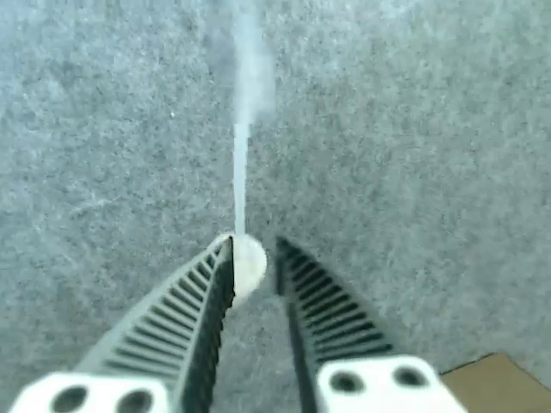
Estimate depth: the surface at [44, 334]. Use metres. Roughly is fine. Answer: Roughly 0.17 meters
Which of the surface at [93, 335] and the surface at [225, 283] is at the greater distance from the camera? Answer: The surface at [93, 335]
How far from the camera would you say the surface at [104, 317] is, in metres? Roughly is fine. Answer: Roughly 0.17 meters
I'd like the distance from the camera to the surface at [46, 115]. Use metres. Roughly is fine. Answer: Roughly 0.14 meters
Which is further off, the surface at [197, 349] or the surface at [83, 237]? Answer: The surface at [83, 237]
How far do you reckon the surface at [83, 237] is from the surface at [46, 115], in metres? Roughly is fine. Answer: Roughly 0.05 meters
